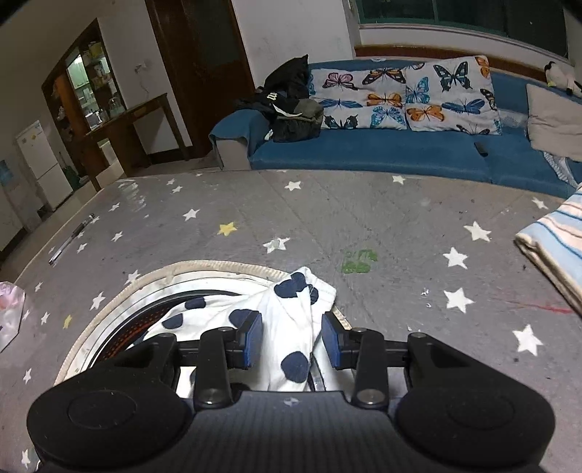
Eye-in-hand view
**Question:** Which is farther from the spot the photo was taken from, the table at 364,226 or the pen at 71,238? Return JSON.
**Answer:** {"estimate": "pen"}

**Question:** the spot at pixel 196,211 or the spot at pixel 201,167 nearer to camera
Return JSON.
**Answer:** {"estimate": "spot at pixel 196,211"}

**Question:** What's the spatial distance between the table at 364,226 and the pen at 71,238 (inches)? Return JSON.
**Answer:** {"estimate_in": 21.3}

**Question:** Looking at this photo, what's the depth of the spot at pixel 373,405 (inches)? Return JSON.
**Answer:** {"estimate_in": 2.1}

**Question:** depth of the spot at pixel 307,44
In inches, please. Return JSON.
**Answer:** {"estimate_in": 57.5}

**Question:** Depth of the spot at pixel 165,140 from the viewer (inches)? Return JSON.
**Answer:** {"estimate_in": 99.6}

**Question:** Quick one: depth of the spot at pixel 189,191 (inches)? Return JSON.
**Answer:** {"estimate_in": 16.5}

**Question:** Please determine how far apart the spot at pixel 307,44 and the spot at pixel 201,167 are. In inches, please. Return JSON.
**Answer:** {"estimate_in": 56.2}

